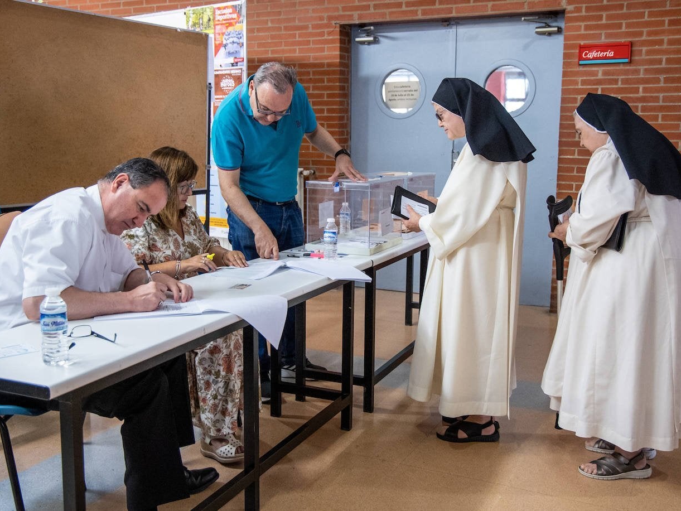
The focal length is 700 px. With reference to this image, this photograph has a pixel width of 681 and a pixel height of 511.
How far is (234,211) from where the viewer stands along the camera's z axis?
3578mm

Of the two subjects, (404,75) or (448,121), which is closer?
(448,121)

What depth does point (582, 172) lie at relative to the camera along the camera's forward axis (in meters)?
5.50

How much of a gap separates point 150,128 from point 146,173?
326cm

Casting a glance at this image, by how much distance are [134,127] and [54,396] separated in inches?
156

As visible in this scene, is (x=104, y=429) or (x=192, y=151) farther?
(x=192, y=151)

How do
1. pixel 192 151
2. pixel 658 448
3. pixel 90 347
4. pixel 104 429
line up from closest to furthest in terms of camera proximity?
pixel 90 347 < pixel 658 448 < pixel 104 429 < pixel 192 151

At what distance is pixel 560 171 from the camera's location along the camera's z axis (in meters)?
5.57

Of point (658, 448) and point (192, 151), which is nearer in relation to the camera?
point (658, 448)

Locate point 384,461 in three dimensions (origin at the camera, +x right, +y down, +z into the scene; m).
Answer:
(0.19, 0.92, 3.13)

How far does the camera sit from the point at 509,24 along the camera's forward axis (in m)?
5.70

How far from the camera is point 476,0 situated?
221 inches

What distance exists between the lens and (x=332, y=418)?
3.52 m

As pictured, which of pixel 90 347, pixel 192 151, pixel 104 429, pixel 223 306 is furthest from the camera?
pixel 192 151

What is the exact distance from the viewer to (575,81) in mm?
5387

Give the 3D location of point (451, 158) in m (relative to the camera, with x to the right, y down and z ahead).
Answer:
(0.98, -0.86, 6.18)

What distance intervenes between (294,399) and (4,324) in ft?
6.14

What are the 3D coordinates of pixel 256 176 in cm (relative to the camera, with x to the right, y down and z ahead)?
(-46, -43, 379)

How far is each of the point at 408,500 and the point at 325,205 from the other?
166cm

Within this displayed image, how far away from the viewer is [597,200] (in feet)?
9.36

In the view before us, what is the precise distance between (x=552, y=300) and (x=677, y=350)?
9.83 ft

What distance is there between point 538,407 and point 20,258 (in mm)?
2707

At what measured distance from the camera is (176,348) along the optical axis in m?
2.15
